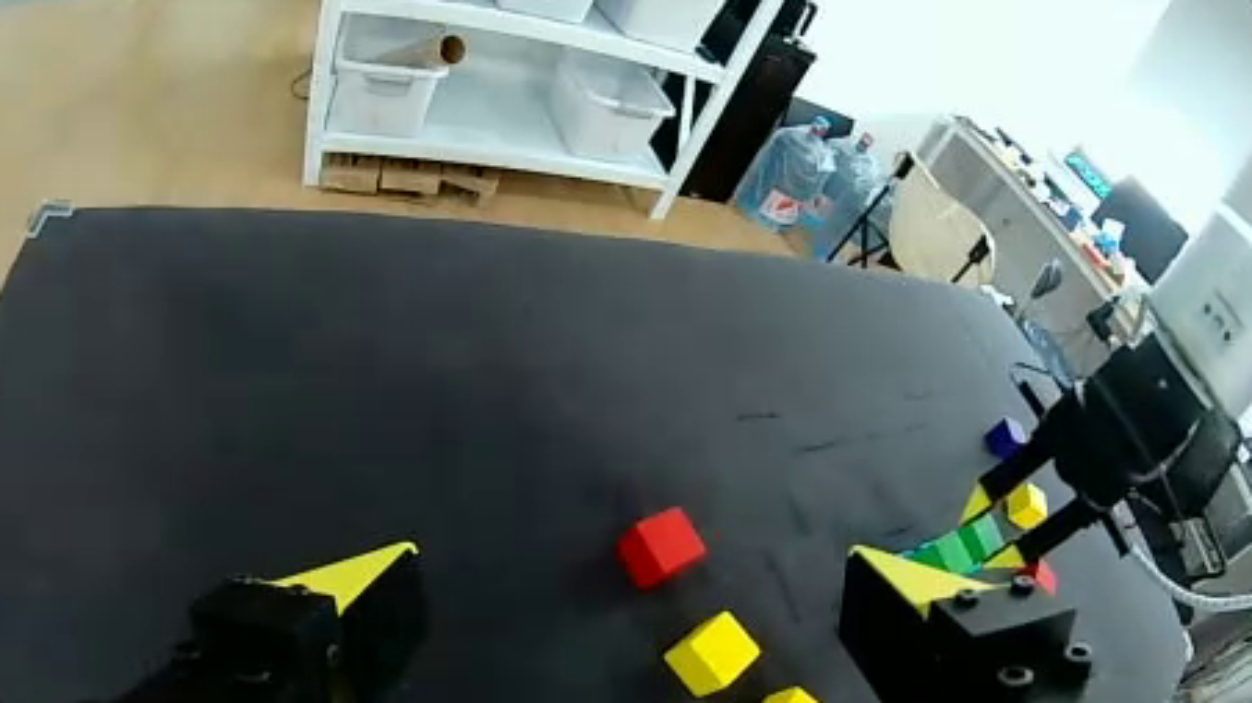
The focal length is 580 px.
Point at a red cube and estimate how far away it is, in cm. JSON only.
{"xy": [663, 543], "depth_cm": 28.0}
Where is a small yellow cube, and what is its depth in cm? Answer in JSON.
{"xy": [1026, 507], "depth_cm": 44.1}
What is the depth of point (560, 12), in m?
1.262
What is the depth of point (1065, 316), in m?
2.385
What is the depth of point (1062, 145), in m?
2.605
